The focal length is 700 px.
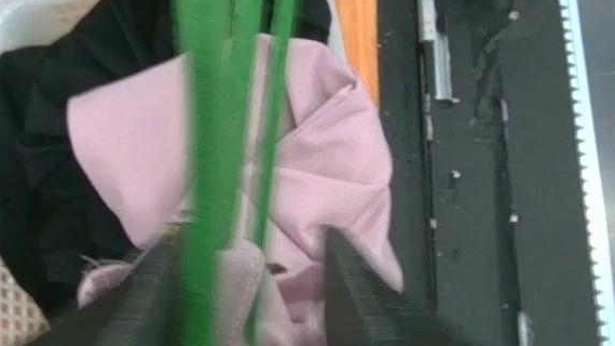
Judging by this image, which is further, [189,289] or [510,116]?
[510,116]

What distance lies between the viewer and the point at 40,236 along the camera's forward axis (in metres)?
0.46

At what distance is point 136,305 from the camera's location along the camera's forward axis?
100mm

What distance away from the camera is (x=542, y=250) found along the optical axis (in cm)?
53.8

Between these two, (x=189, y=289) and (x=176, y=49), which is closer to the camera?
(x=189, y=289)

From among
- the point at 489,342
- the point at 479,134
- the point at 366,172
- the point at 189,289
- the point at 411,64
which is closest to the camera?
the point at 189,289

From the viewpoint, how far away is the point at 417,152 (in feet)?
1.90

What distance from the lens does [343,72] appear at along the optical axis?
41.2cm

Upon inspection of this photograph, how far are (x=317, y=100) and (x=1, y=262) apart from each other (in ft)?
0.80

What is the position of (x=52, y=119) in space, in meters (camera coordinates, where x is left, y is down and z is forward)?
(0.164, -0.034, 0.438)

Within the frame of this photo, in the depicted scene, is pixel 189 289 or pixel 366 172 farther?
pixel 366 172

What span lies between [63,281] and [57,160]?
8.1 cm

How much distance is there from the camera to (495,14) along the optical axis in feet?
1.97

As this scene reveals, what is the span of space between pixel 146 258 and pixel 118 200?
30.0cm

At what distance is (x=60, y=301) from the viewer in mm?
471

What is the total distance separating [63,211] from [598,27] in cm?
45.0

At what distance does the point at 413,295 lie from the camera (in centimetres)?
54.6

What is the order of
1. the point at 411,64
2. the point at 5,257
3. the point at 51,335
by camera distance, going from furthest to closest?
the point at 411,64 > the point at 5,257 > the point at 51,335

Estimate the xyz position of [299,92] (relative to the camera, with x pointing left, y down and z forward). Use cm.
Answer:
(0.6, -4.8, 41.6)

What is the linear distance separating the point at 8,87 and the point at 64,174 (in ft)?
0.26

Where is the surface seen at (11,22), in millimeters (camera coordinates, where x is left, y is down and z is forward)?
(226, -115, 517)

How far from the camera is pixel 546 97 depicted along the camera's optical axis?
0.58 metres

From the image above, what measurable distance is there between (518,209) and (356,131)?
0.20m
